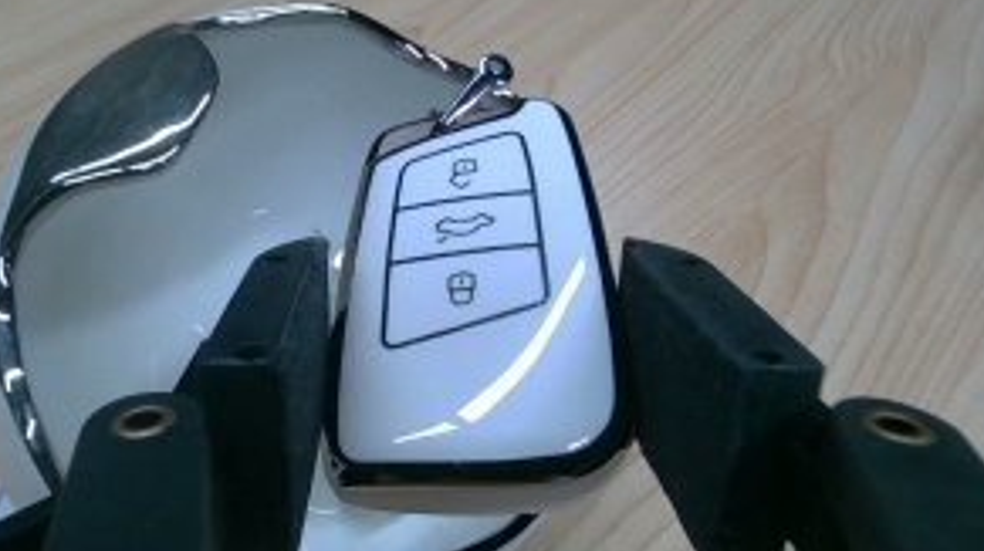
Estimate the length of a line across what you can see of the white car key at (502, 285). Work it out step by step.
Real span ~ 4.1 cm
Edges: (346, 285), (613, 285)
Span in pixels = 613 - 346 = 267 px
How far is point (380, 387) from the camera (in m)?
0.097
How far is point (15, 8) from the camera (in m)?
0.332
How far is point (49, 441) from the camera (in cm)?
11.2
